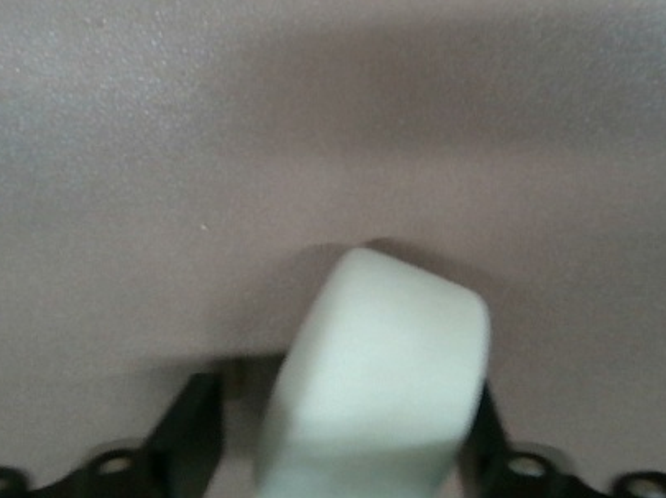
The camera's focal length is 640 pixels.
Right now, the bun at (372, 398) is 5 centimeters from the gripper tips.
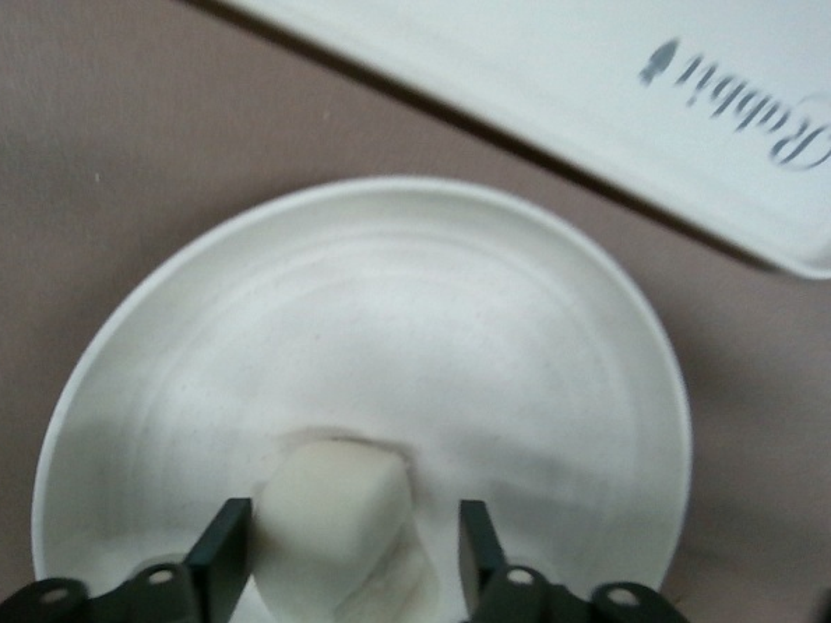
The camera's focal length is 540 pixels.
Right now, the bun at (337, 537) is 3 centimeters from the gripper tips.
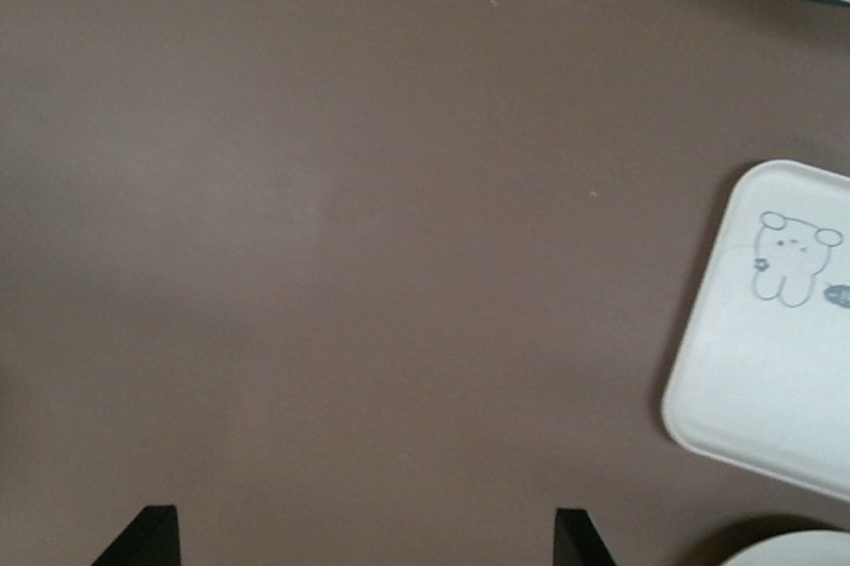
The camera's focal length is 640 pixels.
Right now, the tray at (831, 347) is 44 centimeters from the gripper tips.
